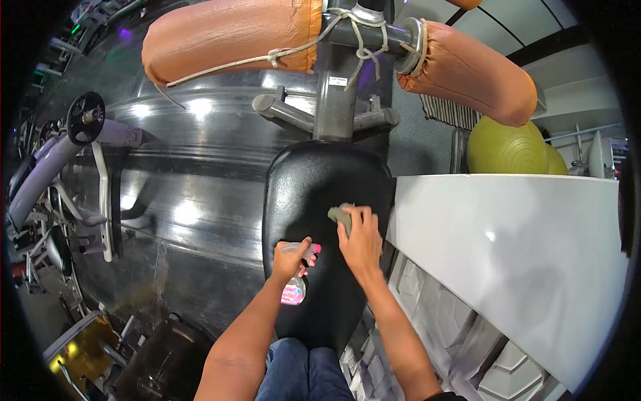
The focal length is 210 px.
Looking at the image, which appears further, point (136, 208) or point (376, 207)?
point (136, 208)

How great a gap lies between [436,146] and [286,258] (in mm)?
992

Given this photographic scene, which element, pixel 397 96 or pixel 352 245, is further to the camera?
pixel 397 96

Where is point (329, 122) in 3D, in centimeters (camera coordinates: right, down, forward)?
(2.2, -20.0, 46.6)

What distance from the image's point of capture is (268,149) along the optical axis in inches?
35.46

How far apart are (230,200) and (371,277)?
2.672ft

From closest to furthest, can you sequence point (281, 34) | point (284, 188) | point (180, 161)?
point (281, 34), point (284, 188), point (180, 161)

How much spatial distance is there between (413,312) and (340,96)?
0.578m

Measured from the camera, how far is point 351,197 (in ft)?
1.562

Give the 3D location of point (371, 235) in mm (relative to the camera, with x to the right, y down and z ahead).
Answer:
(102, 60, 399)

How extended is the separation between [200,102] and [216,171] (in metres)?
0.417

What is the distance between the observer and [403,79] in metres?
0.231

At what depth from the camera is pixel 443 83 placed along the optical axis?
188 mm

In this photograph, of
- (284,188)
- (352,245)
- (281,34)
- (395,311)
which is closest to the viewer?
(281,34)

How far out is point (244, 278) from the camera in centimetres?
102.6

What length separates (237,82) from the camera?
0.857m

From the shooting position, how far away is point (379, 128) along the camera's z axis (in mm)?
874

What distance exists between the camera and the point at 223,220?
37.83 inches

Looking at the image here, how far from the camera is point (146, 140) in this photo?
0.862 metres

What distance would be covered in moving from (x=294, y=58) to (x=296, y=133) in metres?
0.670

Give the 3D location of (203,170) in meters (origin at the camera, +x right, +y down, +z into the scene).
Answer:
(-0.589, -0.177, 0.910)

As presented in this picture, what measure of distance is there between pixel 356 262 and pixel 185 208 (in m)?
0.968

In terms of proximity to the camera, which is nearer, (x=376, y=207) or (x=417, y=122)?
(x=376, y=207)
